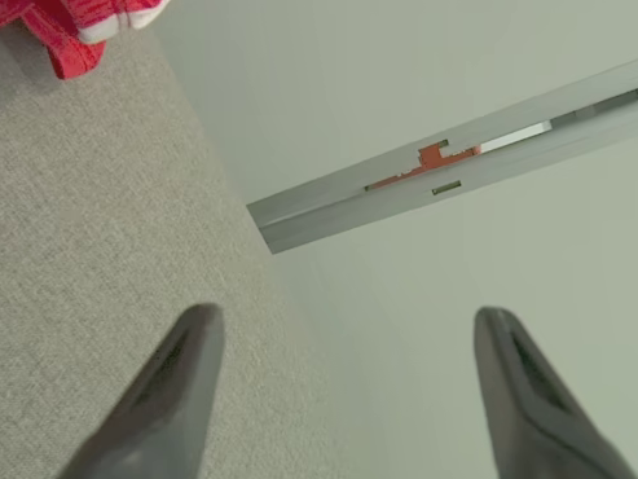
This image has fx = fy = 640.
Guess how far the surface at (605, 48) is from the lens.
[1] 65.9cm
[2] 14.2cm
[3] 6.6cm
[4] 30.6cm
[1]
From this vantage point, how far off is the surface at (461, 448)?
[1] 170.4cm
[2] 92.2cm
[2]
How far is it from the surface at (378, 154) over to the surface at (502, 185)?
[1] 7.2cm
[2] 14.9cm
[2]
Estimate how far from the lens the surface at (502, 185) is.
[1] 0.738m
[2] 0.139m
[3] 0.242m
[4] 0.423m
[1]
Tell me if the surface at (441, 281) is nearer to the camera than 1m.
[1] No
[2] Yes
[2]
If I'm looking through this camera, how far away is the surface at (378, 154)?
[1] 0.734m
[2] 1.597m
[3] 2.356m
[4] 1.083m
[1]
